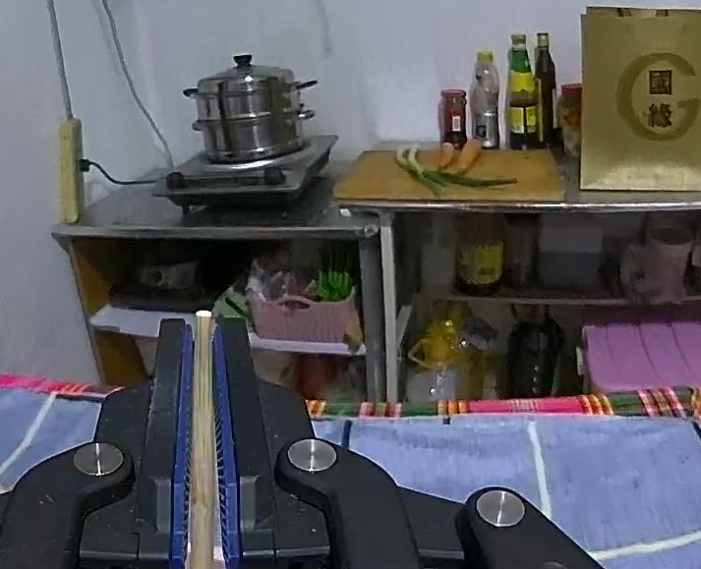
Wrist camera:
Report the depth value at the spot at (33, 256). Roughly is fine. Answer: around 1.2 metres
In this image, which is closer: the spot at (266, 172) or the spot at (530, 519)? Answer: the spot at (530, 519)
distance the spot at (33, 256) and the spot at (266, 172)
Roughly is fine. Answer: around 0.6 metres
